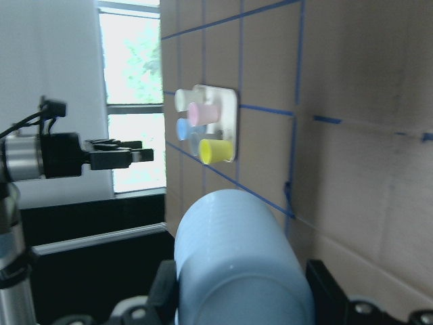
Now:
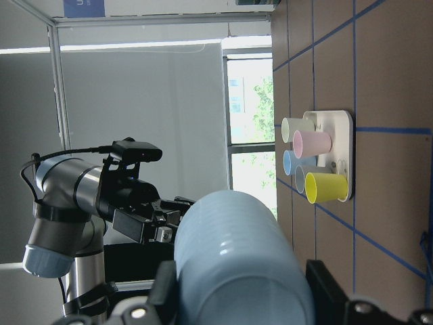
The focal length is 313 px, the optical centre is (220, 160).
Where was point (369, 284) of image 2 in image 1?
hidden
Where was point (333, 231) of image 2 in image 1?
[219, 185]
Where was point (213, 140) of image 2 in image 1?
[89, 100]
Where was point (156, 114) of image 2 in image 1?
[18, 68]
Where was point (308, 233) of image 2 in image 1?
[196, 188]
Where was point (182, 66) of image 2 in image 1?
[48, 15]
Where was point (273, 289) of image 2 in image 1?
moved
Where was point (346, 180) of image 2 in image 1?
[231, 145]
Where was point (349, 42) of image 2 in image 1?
[236, 34]
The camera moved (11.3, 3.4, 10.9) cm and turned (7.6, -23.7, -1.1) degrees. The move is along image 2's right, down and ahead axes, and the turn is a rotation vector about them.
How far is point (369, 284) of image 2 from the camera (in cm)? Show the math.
Match in image 1: hidden, so can't triangulate
Depth by eye ~ 68.5 cm
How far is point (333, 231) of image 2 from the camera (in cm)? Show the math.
Match in image 1: (219, 185)
Lens distortion: small
Without the rotation = (219, 185) rotated by (-7.6, 23.7, 1.1) degrees = (357, 234)
Parallax in x = 357 - 333 = 24 px
Pixels from centre = 357 - 220 = 137 px
Depth = (focal length * move right - pixels from centre * move ahead) / parallax = (313 * 11.3 - 137 * 10.9) / 24 = (3536.9 - 1493.3) / 24 = 2043.6 / 24 = 85.1 cm
